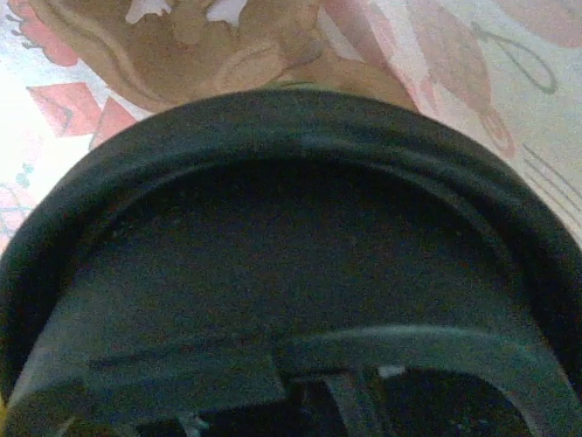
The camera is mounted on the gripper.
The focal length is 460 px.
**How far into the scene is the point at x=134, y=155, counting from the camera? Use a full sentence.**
The camera sees the point at x=134, y=155 at a depth of 6.1 cm.

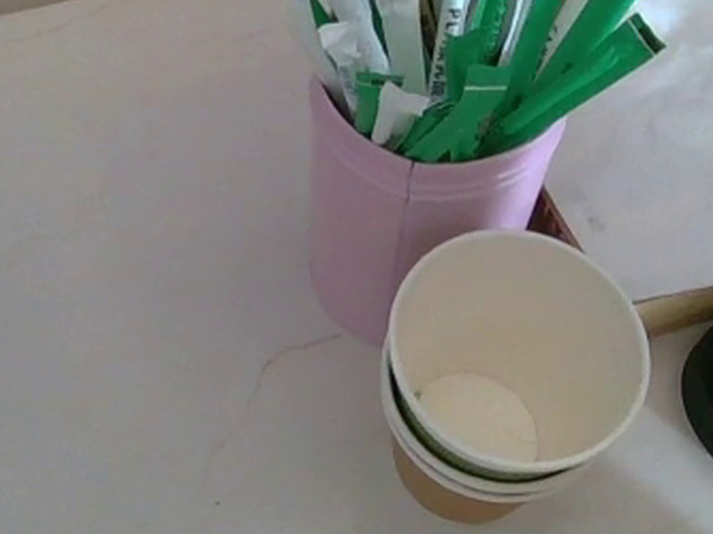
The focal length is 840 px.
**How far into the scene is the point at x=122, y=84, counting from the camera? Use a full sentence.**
The camera sees the point at x=122, y=84 at a depth of 51.2 cm.

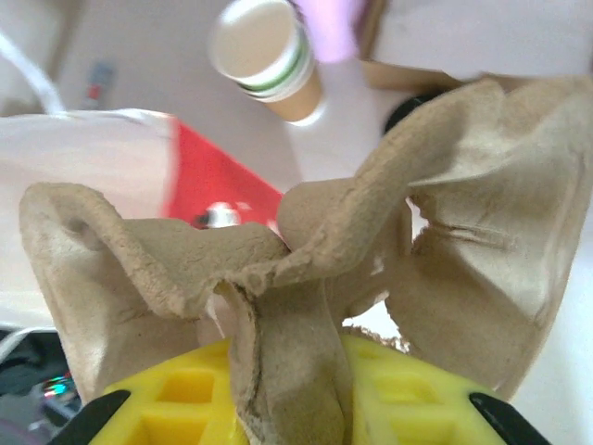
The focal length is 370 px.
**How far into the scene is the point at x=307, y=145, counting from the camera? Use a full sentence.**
The camera sees the point at x=307, y=145 at a depth of 44.4 cm.

